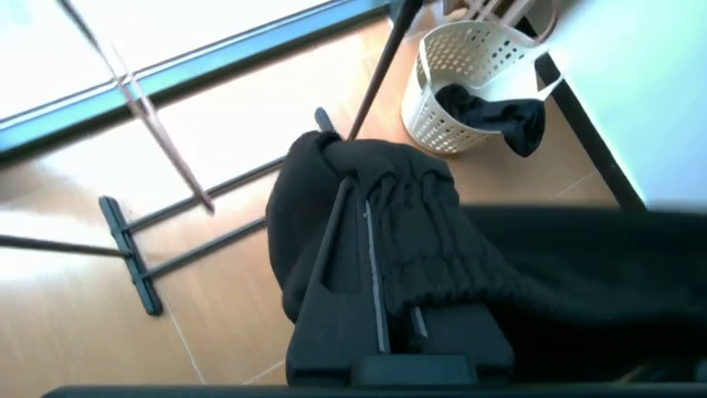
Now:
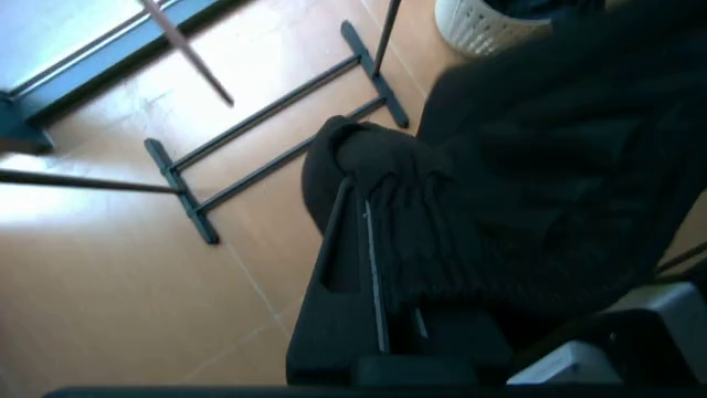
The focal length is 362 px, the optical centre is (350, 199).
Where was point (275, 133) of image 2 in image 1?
[239, 203]
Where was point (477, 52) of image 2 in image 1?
[438, 148]
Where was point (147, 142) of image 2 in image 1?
[102, 199]
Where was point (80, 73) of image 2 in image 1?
[44, 124]
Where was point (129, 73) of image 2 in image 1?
[98, 130]
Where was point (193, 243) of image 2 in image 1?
[133, 313]
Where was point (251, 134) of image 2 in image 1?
[214, 202]
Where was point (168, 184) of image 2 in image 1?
[116, 246]
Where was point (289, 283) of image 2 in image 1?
[233, 364]
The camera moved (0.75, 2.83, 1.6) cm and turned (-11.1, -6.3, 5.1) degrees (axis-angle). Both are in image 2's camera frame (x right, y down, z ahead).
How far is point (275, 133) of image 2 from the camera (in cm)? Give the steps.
Match in image 1: (239, 203)
Lens distortion: small
Corrected for the turn = (239, 203) rotated by (11.1, 6.3, -5.1) degrees = (278, 141)
Parallax in y = 141 - 133 = 8 px, too small to triangulate
Depth ≈ 122.3 cm
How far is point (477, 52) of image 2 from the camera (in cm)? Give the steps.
Match in image 1: (438, 148)
Lens distortion: small
Corrected for the turn = (438, 148) rotated by (11.1, 6.3, -5.1) degrees = (479, 60)
Parallax in y = 60 - 52 = 8 px, too small to triangulate
Depth ≈ 119.1 cm
